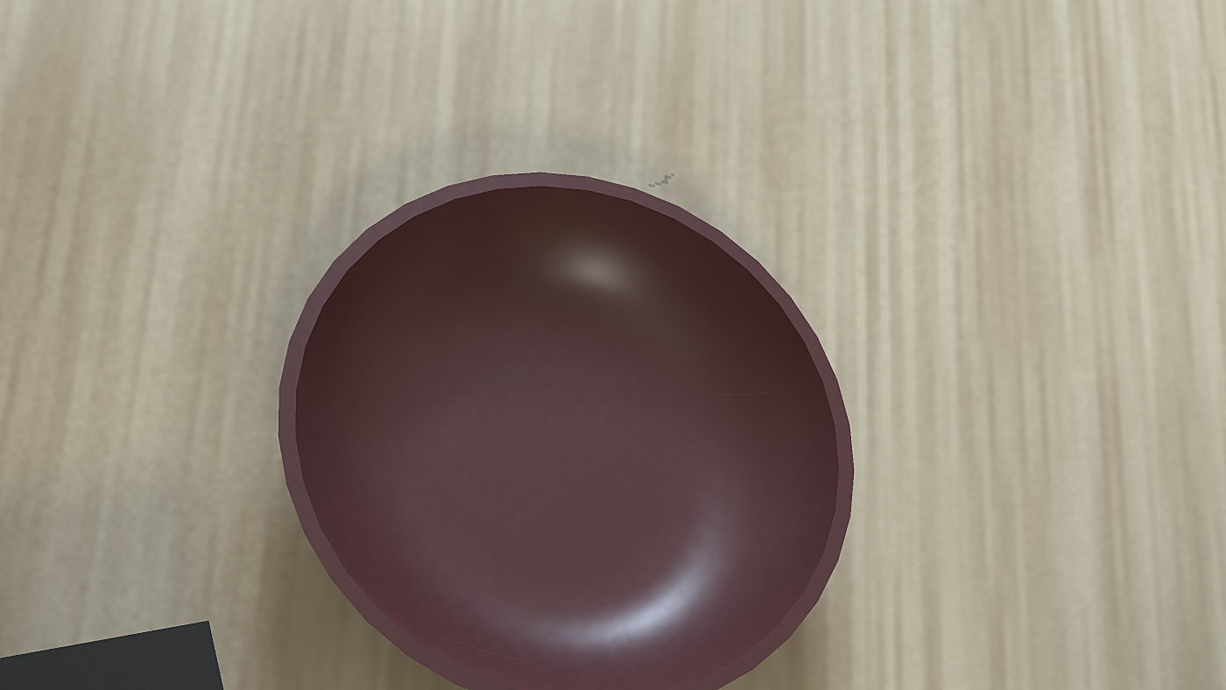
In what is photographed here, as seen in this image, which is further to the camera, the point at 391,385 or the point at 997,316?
the point at 997,316

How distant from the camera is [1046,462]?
46.5 centimetres

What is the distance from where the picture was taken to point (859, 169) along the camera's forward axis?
1.592ft

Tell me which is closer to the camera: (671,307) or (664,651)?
(664,651)

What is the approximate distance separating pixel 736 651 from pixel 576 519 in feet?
0.14

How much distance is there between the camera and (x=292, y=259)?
44.2 cm

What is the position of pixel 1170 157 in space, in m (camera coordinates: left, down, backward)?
(-0.123, -0.041, -0.508)

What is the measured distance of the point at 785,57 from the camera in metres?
0.49

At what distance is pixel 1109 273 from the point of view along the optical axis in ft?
1.61

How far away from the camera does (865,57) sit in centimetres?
49.8

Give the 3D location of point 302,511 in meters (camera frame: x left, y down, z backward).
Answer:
(0.053, 0.029, -0.396)

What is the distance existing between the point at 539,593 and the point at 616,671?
2.2 cm

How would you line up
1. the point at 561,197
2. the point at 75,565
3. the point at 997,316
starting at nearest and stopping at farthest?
1. the point at 75,565
2. the point at 561,197
3. the point at 997,316

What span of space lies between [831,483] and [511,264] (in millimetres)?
74

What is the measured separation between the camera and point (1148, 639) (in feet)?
1.49

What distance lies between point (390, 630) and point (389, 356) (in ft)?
0.20

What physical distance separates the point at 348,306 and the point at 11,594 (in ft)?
0.26

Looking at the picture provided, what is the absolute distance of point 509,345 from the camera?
0.44 metres

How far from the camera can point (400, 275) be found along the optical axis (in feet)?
1.41

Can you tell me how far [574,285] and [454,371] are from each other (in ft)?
0.10

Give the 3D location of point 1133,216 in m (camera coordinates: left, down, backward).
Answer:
(-0.113, -0.028, -0.498)

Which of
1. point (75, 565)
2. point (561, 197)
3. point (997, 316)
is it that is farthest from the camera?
point (997, 316)
